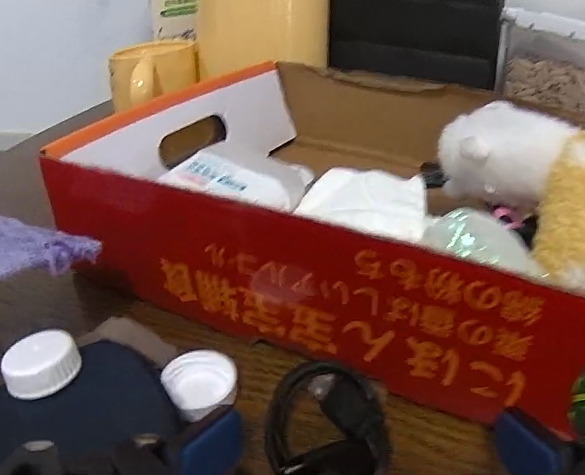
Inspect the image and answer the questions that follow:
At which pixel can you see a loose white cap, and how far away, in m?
(200, 382), 0.182 m

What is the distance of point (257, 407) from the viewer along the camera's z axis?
0.183 m

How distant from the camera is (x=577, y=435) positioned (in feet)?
0.468

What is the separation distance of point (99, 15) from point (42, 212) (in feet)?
2.230

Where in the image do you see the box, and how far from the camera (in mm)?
(304,281), 173 mm

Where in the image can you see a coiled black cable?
(328, 436)

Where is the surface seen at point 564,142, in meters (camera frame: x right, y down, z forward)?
(0.133, -0.051, 0.220)

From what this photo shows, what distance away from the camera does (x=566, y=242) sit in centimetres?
18.8

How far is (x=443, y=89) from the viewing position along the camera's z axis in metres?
0.340

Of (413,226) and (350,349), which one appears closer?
(350,349)

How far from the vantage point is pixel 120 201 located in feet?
0.682

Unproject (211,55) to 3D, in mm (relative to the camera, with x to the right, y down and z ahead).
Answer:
(-88, -189, 491)

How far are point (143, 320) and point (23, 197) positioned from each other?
0.228m

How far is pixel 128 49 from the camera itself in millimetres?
530

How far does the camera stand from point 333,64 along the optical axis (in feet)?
1.939

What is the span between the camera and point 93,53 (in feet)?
2.961

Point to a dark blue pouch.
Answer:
(2, 449)

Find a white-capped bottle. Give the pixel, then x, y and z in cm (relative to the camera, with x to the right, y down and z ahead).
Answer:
(40, 365), at (-8.6, 4.0, 14.9)

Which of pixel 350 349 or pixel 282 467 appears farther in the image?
pixel 350 349

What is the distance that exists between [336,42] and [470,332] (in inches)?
20.03

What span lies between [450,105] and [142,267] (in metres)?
0.243

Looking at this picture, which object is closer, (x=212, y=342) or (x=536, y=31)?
(x=212, y=342)
